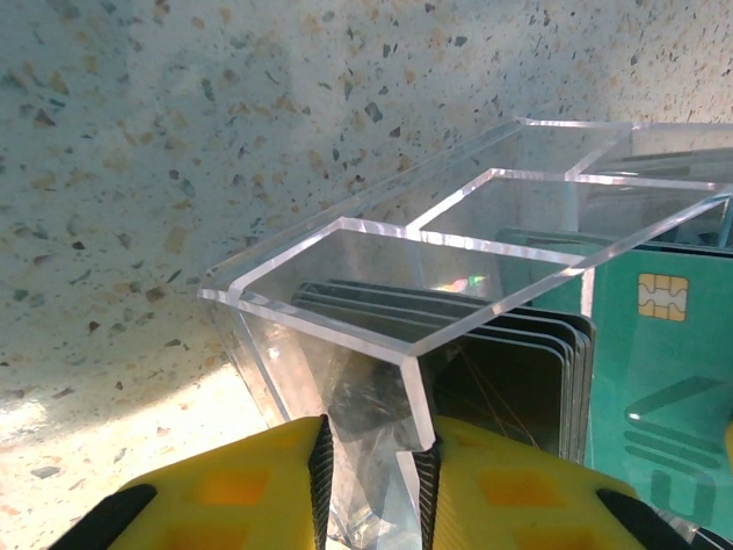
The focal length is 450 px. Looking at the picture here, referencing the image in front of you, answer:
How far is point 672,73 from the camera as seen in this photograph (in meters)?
0.161

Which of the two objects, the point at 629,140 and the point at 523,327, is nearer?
the point at 523,327

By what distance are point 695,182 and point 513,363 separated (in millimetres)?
49

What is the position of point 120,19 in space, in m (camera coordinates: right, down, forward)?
(-0.038, -0.039, 0.068)

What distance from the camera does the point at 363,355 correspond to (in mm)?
70

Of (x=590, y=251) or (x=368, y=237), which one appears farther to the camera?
(x=368, y=237)

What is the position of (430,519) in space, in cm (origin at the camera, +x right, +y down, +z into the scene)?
(1.1, 4.0, 7.4)

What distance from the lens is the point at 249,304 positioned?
3.52 inches

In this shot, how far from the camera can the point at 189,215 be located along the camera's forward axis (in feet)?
0.277

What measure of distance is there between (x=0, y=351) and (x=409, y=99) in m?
0.093

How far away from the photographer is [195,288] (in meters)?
0.091

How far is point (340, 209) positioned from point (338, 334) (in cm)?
3.9

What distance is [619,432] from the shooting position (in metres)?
0.110

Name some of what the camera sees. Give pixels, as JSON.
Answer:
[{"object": "clear box", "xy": [379, 245]}]

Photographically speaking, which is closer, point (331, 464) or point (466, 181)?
point (331, 464)

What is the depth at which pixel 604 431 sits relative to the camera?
112 millimetres

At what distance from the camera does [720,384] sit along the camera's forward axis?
0.302 feet

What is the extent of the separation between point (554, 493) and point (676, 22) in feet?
0.545
